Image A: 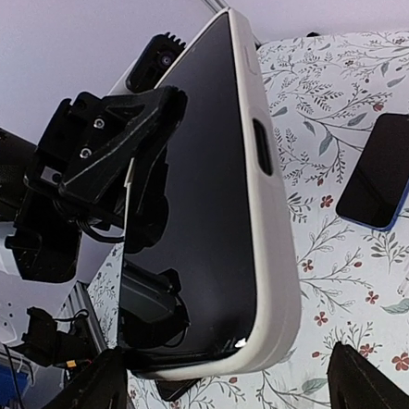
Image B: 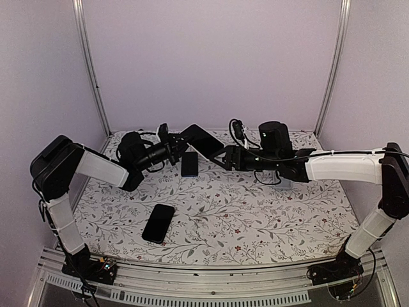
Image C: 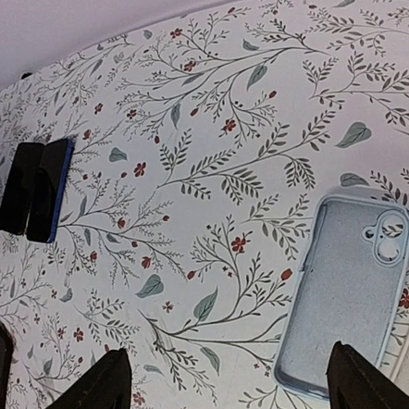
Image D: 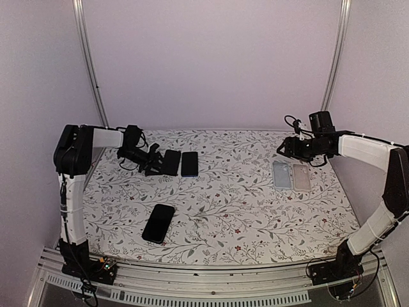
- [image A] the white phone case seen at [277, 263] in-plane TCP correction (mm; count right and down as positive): 9, -49
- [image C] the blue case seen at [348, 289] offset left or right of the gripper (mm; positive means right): 87
